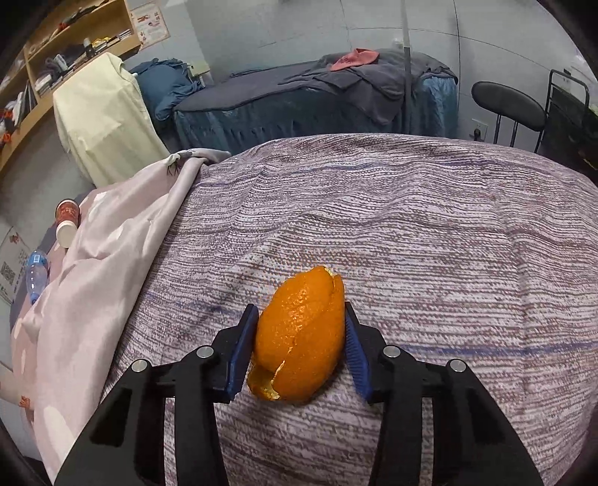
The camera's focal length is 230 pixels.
Query: nearer the camera? the spot at (139, 361) or the spot at (293, 424)
Result: the spot at (139, 361)
Query: How far does the camera sit from the spot at (453, 204)?
Result: 5.6 inches
Query: The spot at (265, 84) or the spot at (462, 261), which one's closer?
Result: the spot at (462, 261)
Query: Depth difference? the spot at (326, 76) vs. the spot at (277, 434).
Result: 13.7 inches
Query: what is distance between the spot at (265, 84) and the spot at (453, 204)
Result: 30.2 inches
Query: What's the 3D distance the spot at (139, 361) to the spot at (326, 76)?
Result: 24.2 inches
